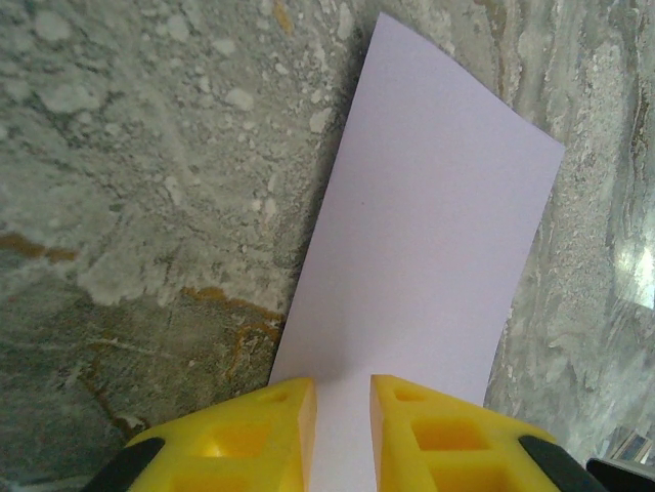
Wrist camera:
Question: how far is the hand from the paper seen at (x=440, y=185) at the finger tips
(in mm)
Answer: 56 millimetres

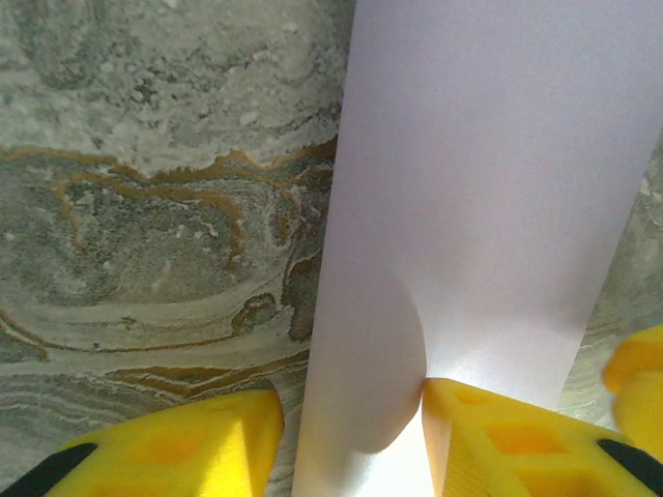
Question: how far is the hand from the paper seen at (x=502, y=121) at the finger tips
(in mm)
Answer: 70 millimetres

